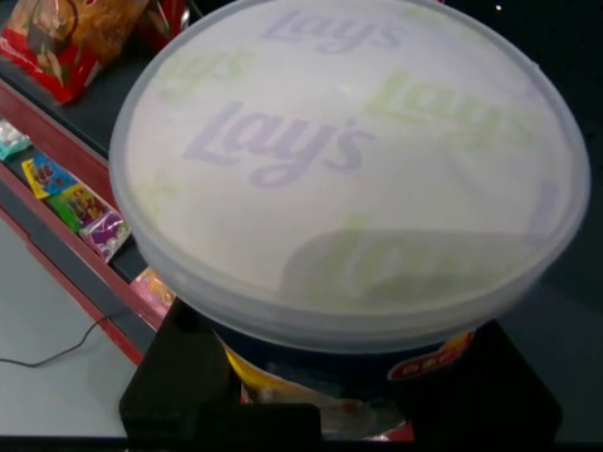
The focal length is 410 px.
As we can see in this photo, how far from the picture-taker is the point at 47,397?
1.104m

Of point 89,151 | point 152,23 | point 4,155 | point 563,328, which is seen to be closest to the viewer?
point 563,328

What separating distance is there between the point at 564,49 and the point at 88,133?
1.442ft

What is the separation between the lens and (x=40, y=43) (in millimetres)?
429

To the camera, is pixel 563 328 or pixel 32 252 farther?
pixel 32 252

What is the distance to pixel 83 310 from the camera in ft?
4.015

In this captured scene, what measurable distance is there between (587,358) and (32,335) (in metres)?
1.354

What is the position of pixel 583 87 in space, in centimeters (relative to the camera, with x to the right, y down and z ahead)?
(24.3, -12.0, 37.0)

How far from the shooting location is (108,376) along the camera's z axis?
3.715 ft

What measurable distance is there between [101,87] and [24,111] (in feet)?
0.278

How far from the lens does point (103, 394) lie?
110.8 centimetres

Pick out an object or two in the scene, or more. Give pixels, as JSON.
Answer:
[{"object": "thin cable", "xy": [20, 363]}]

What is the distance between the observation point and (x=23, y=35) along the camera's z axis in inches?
17.64

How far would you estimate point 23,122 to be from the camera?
1.453 feet

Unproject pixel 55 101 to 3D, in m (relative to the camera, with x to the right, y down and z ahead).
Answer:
(-0.263, -0.134, 0.431)

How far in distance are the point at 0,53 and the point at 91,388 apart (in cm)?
94.1

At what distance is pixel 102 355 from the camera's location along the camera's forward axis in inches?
45.56

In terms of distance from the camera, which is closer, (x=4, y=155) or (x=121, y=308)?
(x=4, y=155)
